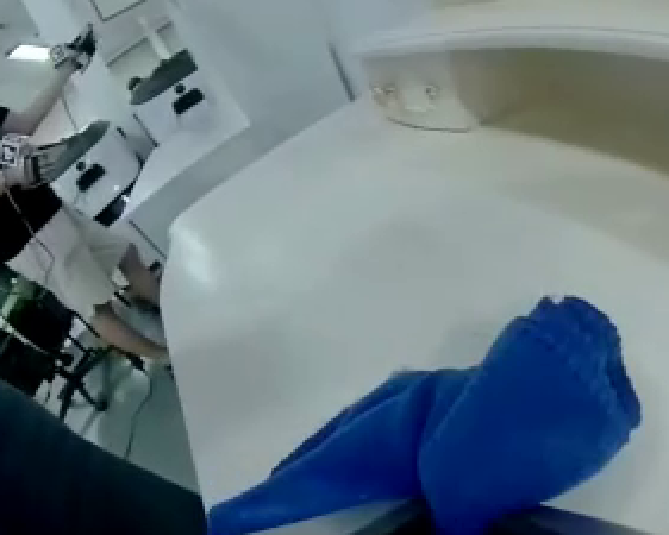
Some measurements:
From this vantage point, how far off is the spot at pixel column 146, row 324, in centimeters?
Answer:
228.0 cm
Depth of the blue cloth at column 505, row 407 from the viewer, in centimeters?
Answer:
8.4 cm
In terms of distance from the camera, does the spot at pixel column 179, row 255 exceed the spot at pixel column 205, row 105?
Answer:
no
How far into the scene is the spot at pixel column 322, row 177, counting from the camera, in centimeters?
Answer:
38.1 cm
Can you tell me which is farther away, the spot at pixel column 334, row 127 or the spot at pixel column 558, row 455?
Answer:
the spot at pixel column 334, row 127
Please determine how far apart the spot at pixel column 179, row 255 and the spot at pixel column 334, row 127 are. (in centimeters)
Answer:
25.4 cm
